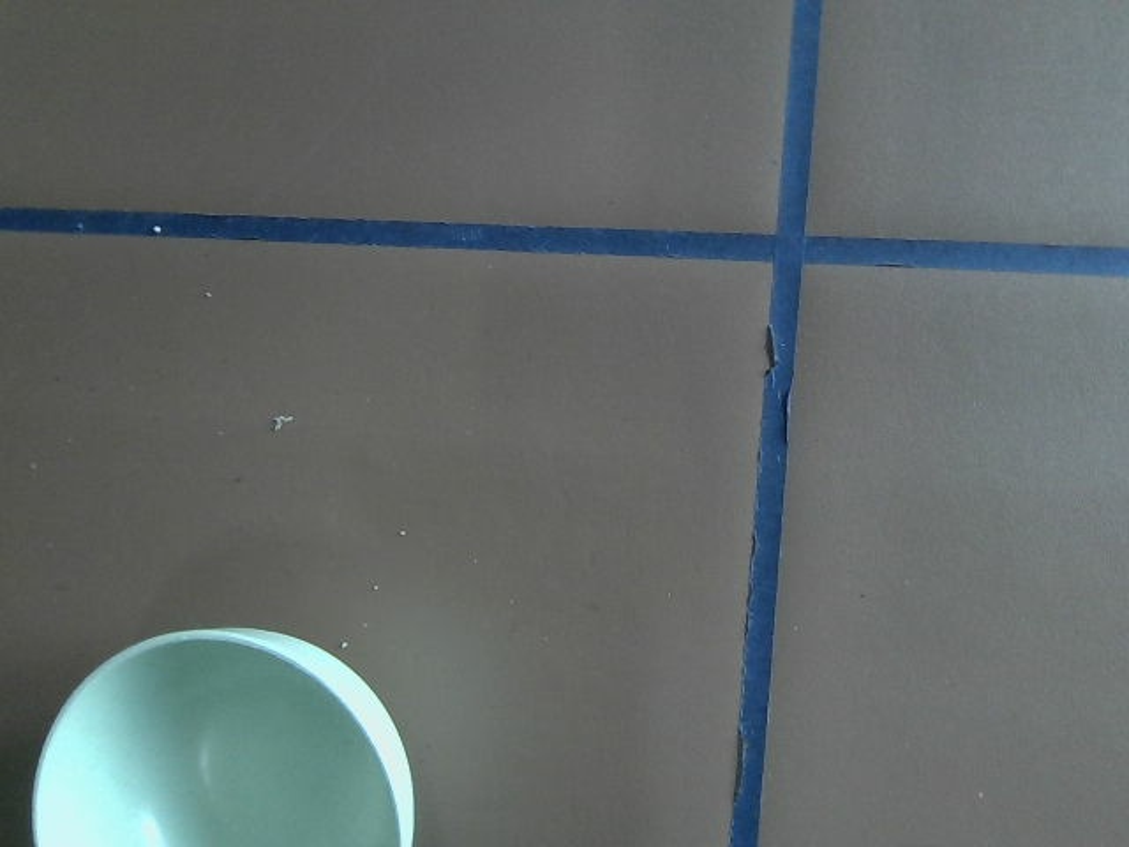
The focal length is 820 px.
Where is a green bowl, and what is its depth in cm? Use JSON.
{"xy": [209, 736], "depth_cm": 32.0}
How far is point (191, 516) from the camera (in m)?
0.33
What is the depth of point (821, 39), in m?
0.29
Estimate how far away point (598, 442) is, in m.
0.31
